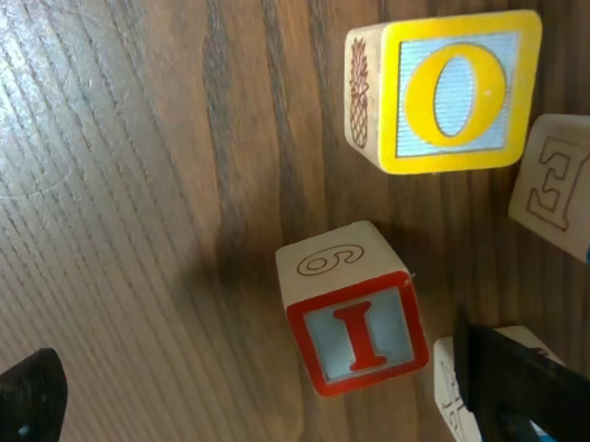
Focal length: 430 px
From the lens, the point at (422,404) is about 15.6 centimeters away.
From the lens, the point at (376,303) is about 10.1 centimeters away.
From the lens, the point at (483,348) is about 8.7 centimeters away.
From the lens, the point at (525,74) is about 8.5 centimeters away.
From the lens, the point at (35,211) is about 11.3 centimeters away.
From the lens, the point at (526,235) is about 13.4 centimeters away.
